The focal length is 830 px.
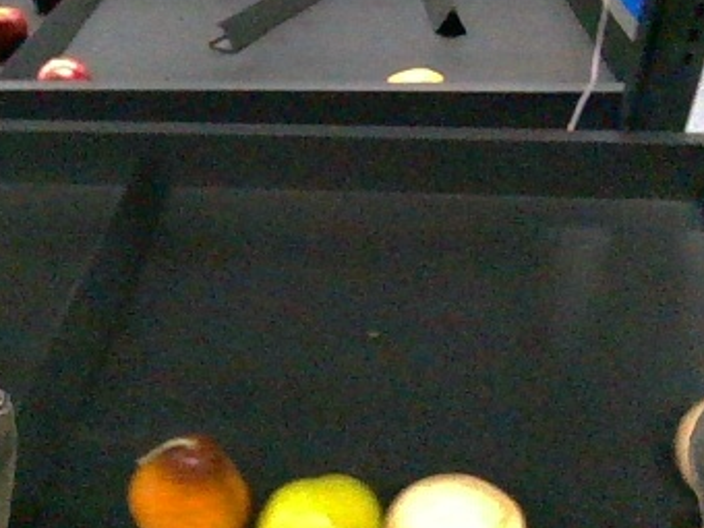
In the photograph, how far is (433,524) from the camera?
50.9 cm

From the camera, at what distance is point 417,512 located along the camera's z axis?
51.7 centimetres

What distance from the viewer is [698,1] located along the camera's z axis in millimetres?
863

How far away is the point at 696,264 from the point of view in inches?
33.11
